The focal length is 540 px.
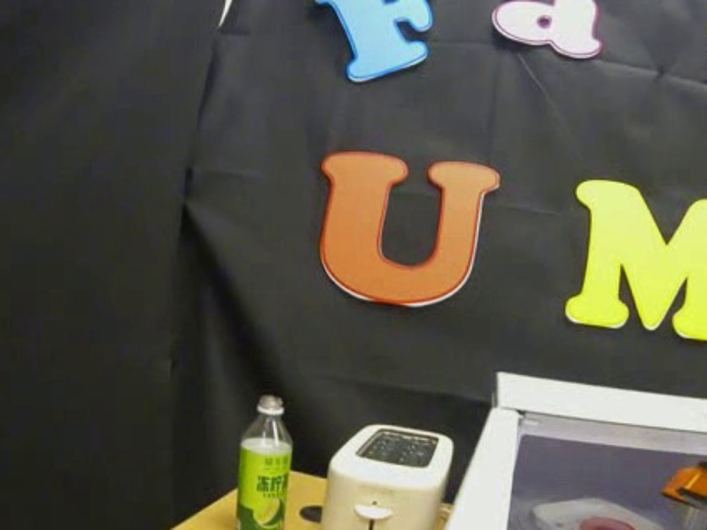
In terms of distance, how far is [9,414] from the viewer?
2.217ft

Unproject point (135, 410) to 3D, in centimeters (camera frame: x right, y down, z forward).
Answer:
(-40.3, 29.1, 88.6)

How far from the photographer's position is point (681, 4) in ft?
2.903

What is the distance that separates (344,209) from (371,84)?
0.297m

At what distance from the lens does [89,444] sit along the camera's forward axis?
0.796 meters

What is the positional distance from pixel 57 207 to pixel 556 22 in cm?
100.8

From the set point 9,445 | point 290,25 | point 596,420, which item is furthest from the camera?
point 290,25

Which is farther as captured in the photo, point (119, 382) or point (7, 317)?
point (119, 382)

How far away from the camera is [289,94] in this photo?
101.3 cm

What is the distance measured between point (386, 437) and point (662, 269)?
599 millimetres

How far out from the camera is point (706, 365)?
771mm

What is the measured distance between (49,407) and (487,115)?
95.9 centimetres

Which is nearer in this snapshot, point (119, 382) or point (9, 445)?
point (9, 445)

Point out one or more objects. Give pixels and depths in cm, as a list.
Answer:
- white toaster (384,499): 46.6 cm
- green-labelled bottle (264,494): 54.1 cm
- white microwave (651,439): 46.9 cm

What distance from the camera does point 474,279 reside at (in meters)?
0.893

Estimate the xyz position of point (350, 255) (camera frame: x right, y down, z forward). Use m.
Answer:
(-0.005, -0.019, 0.937)

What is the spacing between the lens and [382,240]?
0.933 m

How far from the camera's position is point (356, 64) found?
3.303 ft
